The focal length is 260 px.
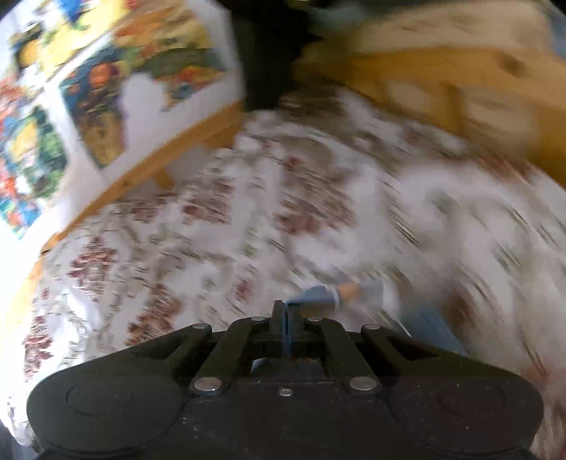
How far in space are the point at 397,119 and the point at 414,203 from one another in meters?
0.254

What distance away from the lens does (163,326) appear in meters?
0.393

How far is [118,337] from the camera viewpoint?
0.426 m

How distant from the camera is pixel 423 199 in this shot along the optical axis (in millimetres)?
234

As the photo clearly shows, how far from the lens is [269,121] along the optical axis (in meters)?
0.540

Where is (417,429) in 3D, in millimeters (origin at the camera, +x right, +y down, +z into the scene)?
(26, 37, 38)

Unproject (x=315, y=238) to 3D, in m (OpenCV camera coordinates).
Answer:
(0.040, -0.009, 0.367)

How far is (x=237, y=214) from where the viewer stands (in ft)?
1.650

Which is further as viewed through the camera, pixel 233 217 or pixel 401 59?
pixel 233 217

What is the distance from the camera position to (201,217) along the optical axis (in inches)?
20.03

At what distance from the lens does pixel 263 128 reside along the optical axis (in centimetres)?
53.2

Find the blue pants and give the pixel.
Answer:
(318,295)

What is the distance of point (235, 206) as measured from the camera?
1.663 ft

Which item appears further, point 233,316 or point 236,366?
point 233,316

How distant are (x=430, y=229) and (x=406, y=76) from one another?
0.971 ft

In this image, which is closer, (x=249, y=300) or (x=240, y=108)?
(x=249, y=300)

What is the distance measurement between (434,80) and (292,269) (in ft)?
1.142

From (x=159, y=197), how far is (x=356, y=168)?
0.562 m
